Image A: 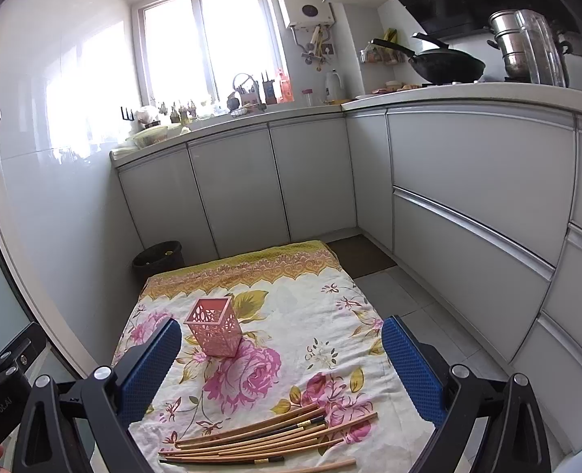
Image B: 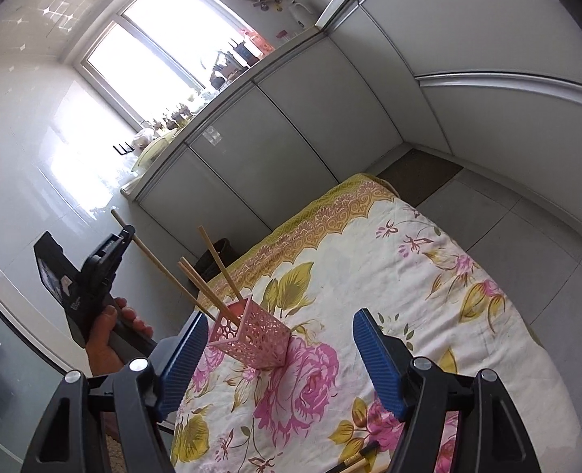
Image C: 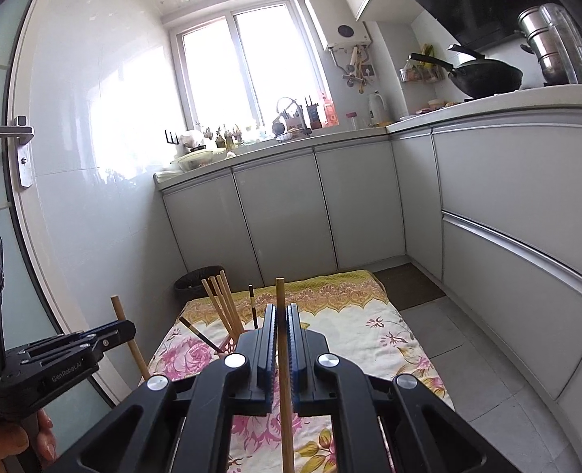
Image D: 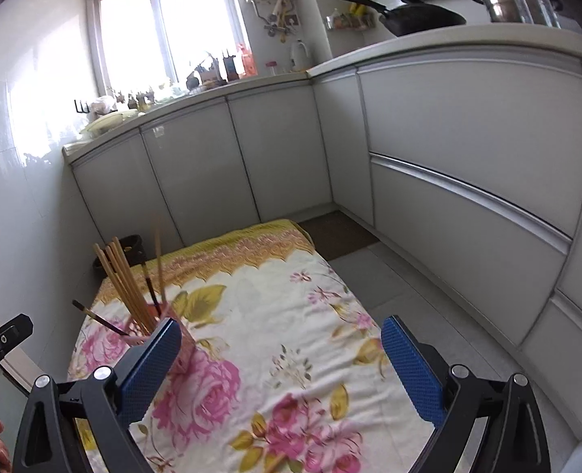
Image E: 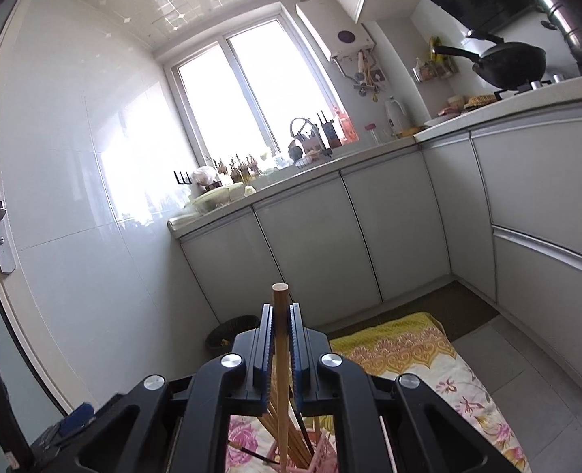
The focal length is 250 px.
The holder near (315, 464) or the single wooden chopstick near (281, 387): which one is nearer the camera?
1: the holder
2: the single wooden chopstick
2: the single wooden chopstick
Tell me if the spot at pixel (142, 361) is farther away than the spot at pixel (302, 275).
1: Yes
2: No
2: No
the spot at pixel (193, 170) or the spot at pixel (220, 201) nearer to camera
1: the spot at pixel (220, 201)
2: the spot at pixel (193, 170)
1: the spot at pixel (220, 201)
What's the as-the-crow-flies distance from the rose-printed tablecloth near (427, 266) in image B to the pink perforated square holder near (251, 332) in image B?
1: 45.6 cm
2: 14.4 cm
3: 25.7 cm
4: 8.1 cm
3: 25.7 cm
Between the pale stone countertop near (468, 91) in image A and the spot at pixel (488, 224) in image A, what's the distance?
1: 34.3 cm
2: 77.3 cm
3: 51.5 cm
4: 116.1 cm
1: 34.3 cm
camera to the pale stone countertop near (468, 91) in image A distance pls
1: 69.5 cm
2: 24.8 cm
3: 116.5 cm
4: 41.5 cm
4: 41.5 cm
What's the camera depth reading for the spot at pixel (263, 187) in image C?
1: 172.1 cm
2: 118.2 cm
2: 118.2 cm
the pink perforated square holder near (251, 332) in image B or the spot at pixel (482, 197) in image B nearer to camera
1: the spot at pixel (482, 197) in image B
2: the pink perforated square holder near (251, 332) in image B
2: the pink perforated square holder near (251, 332) in image B
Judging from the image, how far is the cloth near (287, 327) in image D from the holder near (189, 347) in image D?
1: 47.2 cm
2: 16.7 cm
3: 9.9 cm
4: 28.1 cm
2: 16.7 cm
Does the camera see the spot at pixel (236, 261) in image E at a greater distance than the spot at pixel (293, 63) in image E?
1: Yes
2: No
2: No
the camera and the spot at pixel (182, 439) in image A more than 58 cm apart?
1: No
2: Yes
1: No
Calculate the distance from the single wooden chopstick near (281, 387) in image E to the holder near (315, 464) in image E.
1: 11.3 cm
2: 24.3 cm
2: 24.3 cm
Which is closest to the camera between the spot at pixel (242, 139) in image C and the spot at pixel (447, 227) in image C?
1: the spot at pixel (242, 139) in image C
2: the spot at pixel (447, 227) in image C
2: the spot at pixel (447, 227) in image C
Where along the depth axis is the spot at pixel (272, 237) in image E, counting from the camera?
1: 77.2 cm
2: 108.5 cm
2: 108.5 cm
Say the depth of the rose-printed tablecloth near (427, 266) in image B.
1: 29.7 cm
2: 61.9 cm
1: 29.7 cm
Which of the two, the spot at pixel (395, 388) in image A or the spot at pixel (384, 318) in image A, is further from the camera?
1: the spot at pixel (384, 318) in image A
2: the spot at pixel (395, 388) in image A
1: the spot at pixel (384, 318) in image A
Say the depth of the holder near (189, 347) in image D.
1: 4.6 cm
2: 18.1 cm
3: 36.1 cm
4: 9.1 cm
3: 36.1 cm
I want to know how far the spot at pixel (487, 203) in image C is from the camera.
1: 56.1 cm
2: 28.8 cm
1: 56.1 cm
